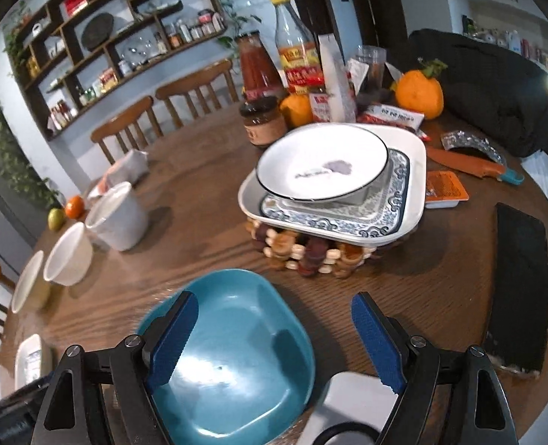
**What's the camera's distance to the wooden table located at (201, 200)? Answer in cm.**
29.4 centimeters

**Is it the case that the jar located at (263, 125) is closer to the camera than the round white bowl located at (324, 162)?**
no

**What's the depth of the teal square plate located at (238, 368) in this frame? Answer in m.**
0.136 meters

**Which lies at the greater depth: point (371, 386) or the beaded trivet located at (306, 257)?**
the beaded trivet located at (306, 257)

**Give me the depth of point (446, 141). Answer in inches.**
9.1 inches

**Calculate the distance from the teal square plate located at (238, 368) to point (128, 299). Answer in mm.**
155 millimeters

